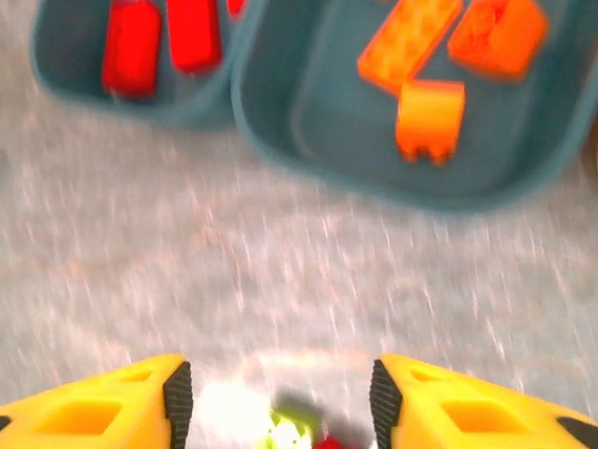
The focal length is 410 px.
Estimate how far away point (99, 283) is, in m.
0.321
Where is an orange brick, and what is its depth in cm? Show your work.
Position in the image: (414, 28)
Edge pixels: (387, 18), (433, 49)
Span in pixels = √((433 - 387)² + (49 - 18)²) = 55 px
Actual span ≈ 3.4 cm
Depth = focal length × actual span / span in pixels = 410 × 3.4 / 55 = 25.3 cm
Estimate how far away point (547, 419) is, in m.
0.062
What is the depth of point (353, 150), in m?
0.258
